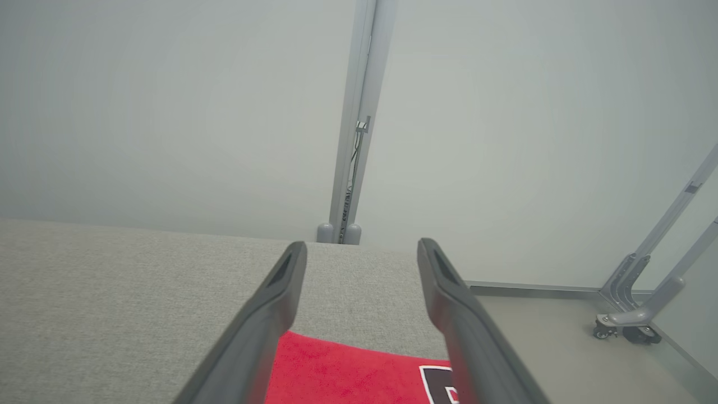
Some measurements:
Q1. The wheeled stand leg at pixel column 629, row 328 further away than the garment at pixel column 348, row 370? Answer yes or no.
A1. yes

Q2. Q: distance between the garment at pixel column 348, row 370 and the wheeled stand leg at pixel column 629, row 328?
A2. Straight line: 45.2 inches.

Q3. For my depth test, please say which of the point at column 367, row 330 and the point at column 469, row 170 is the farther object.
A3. Probably the point at column 469, row 170.

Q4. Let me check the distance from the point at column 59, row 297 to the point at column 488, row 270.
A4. Around 36.3 inches.

